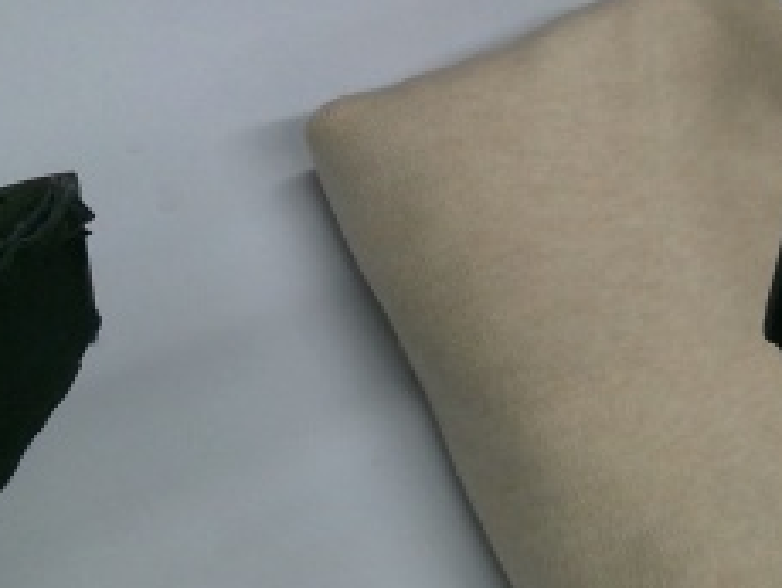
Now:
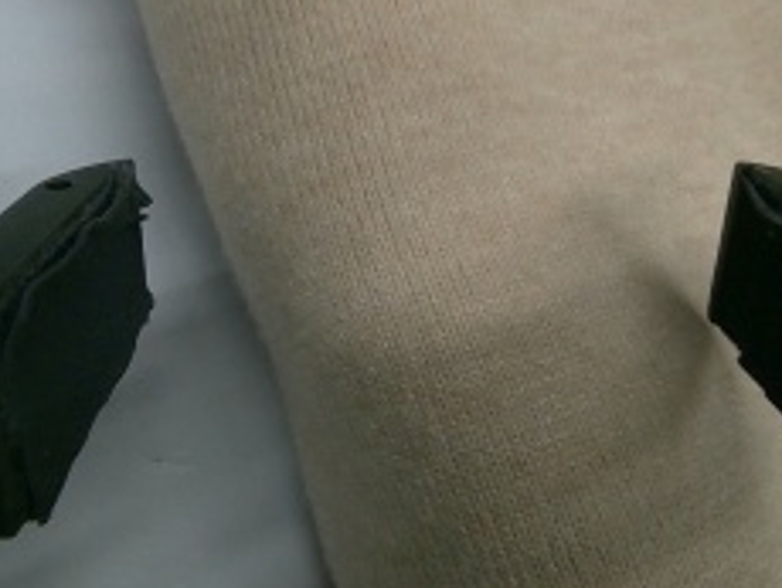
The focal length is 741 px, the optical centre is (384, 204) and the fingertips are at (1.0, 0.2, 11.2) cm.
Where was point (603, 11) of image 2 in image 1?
[589, 189]
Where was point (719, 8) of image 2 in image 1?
[665, 166]
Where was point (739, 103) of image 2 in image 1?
[679, 227]
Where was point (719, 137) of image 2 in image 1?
[666, 252]
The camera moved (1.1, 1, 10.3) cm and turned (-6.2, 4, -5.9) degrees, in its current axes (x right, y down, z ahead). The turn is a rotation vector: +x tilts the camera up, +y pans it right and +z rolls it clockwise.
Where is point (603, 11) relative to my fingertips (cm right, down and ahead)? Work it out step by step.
Same point in image 1: (589, 189)
Lens distortion: small
Without the rotation = (589, 189) rotated by (6.2, -4, 5.9) degrees = (540, 128)
Shift in y = 128 - 11 = 117 px
Pixels from centre = 128 - 204 = -76 px
Depth = (focal length · move down - pixels from centre · move ahead) / shift = (741 · 1 - (-76) · 10.3) / 117 = (741 - (-782.8)) / 117 = 1523.8 / 117 = 13.0 cm
Right of the camera = (x - centre x) · depth / focal length = (603 - 384) · 13.0 / 741 = 3.8 cm
Down from the camera = (y - centre y) · depth / focal length = (11 - 204) · 13.0 / 741 = -3.4 cm
Offset = (right, down, depth) - fingertips = (3.8, -3.4, 13.0) - (1.0, 0.2, 11.2) = (2.8, -3.6, 1.8) cm
Between the fingers? no
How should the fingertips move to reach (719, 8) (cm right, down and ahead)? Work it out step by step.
Same point in image 1: (665, 166)
Lens distortion: small
Without the rotation = (665, 166) rotated by (6.2, -4, 5.9) degrees = (616, 113)
Shift in y = 113 - 8 = 105 px
Pixels from centre = 113 - 204 = -91 px
Depth = (focal length · move down - pixels from centre · move ahead) / shift = (741 · 1 - (-91) · 10.3) / 105 = (741 - (-937.3)) / 105 = 1678.3 / 105 = 16.0 cm
Right of the camera = (x - centre x) · depth / focal length = (719 - 384) · 16.0 / 741 = 7.2 cm
Down from the camera = (y - centre y) · depth / focal length = (8 - 204) · 16.0 / 741 = -4.2 cm
Offset = (right, down, depth) - fingertips = (7.2, -4.2, 16.0) - (1.0, 0.2, 11.2) = (6.2, -4.4, 4.8) cm
Between the fingers? no
